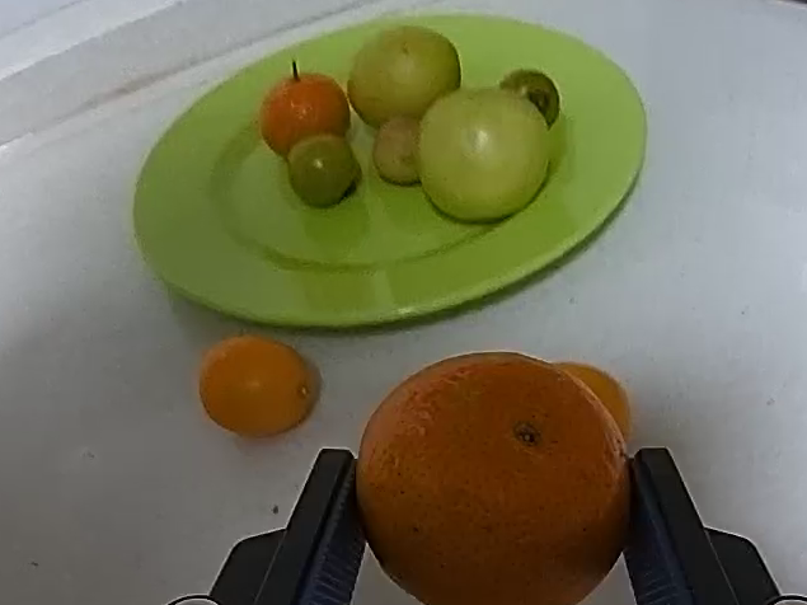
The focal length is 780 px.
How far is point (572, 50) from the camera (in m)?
0.361
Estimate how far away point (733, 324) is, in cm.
25.2
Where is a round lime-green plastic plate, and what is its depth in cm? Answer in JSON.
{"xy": [224, 229], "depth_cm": 30.3}
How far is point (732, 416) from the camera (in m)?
0.225
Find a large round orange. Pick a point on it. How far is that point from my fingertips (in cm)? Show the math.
Where the fingertips would meet: pixel (500, 471), depth ≈ 12.9 cm
Large round orange: pixel (492, 475), depth ≈ 9.9 cm
Forward = object depth - fingertip depth = 9.9 - 12.9 = -3.0 cm
Right of the fingertips ≈ -0.1 cm
Down from the fingertips ≈ -0.8 cm
Distance = sqrt(forward^2 + right^2 + down^2) = sqrt((-3.0)^2 + (-0.1)^2 + (-0.8)^2) = 3.1 cm
